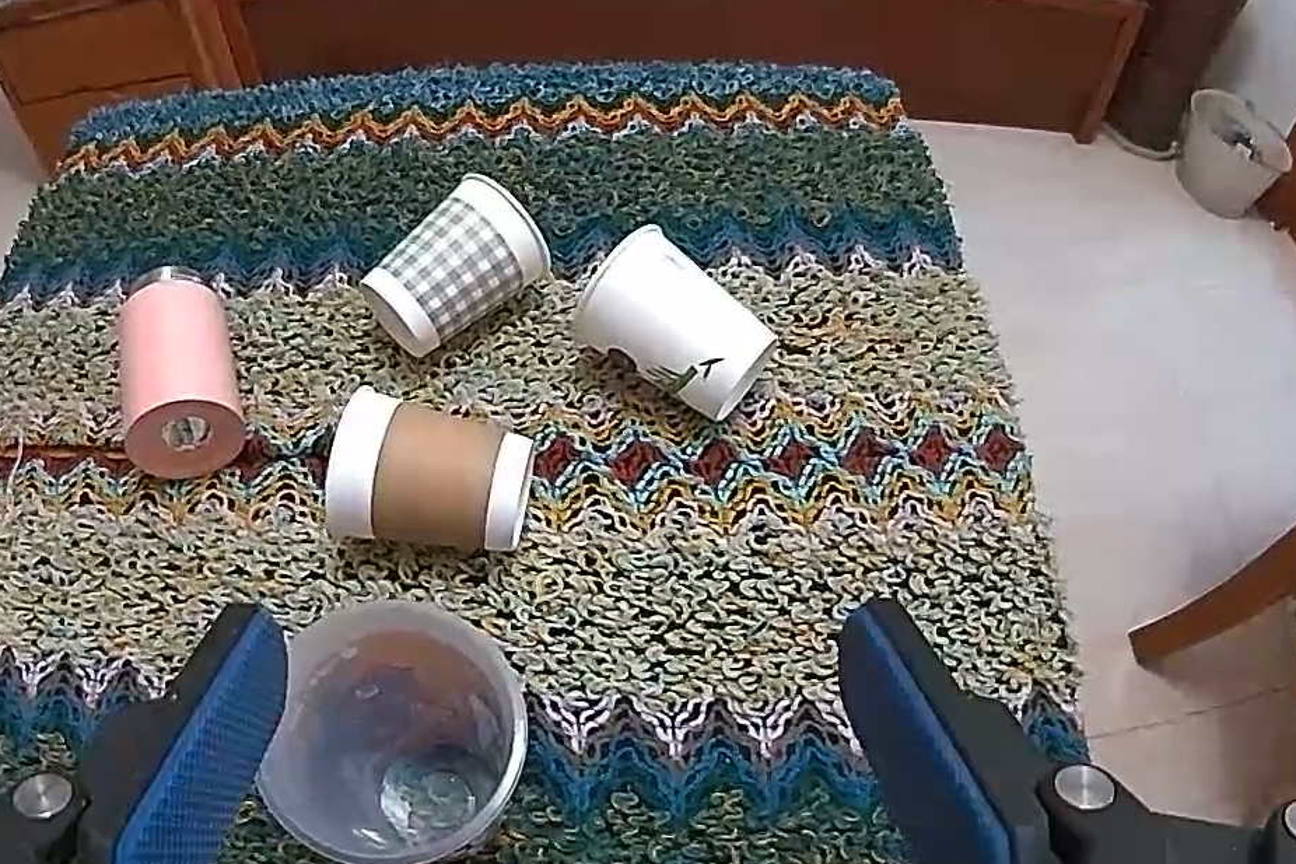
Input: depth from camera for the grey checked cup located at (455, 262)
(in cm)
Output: 43.8 centimetres
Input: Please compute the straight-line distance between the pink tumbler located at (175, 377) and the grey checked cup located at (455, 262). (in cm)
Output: 15.4 centimetres
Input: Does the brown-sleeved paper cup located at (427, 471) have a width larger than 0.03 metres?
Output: Yes
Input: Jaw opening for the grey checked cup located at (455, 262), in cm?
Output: 6.2 centimetres
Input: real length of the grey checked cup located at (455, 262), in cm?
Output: 9.6 centimetres
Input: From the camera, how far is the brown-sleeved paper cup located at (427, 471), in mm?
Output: 366 millimetres
